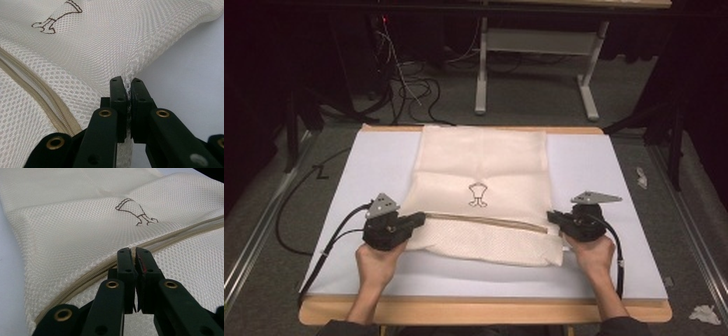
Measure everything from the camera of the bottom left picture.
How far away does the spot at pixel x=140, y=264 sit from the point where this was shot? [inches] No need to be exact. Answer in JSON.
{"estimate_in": 4}

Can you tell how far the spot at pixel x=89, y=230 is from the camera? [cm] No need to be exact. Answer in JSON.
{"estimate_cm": 24}

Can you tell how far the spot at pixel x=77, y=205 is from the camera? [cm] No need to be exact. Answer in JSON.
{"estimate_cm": 26}

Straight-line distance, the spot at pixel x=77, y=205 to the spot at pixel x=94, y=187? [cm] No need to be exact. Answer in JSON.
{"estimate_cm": 10}

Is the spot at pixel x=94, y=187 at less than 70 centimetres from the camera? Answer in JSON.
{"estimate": true}

